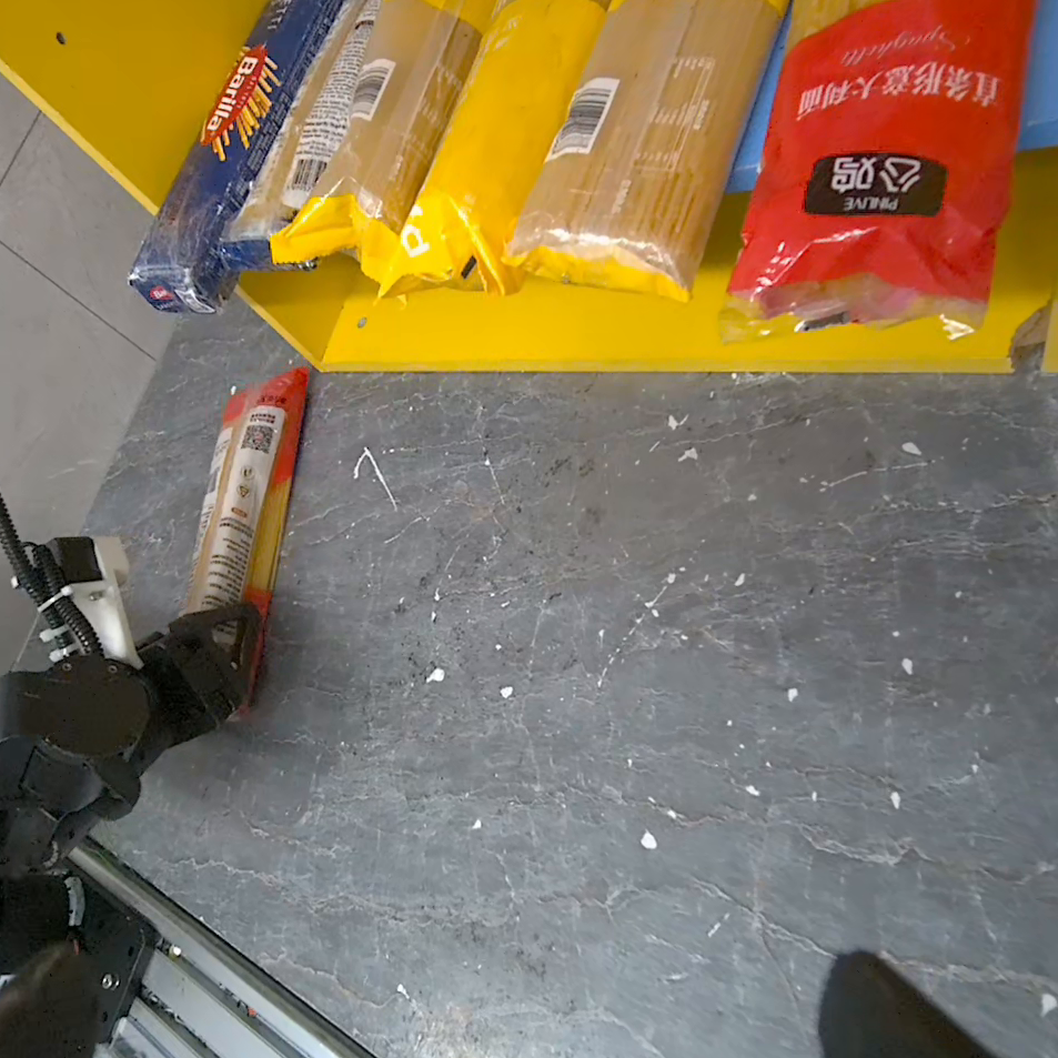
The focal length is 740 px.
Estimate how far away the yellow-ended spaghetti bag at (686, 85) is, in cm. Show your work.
True size: about 7.4 cm
Edges: (592, 54), (749, 107)
Apparent size = sqrt((749 - 592)^2 + (107 - 54)^2) = 166 px
Depth = focal length * true size / apparent size = 740 * 7.4 / 166 = 33.0 cm
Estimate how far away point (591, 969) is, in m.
0.362
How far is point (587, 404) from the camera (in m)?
0.487
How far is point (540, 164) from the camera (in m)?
0.342
